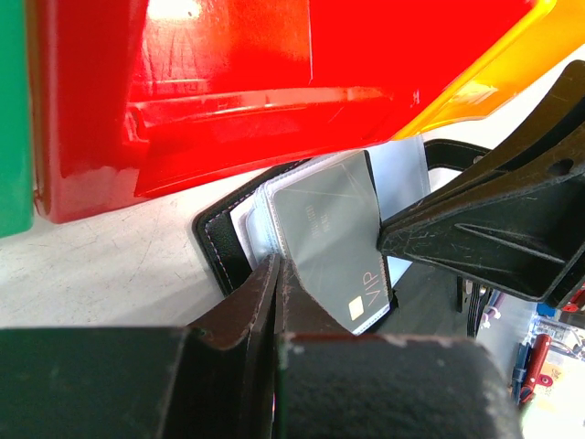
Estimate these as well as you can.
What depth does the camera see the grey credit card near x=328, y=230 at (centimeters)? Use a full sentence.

From the viewpoint of this photo, the grey credit card near x=328, y=230 is 16.7 cm away.

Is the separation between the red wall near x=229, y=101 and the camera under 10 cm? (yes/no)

Yes

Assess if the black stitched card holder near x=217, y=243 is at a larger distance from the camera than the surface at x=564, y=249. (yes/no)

No

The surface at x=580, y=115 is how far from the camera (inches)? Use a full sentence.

The surface at x=580, y=115 lies at roughly 6.0 in from the camera.

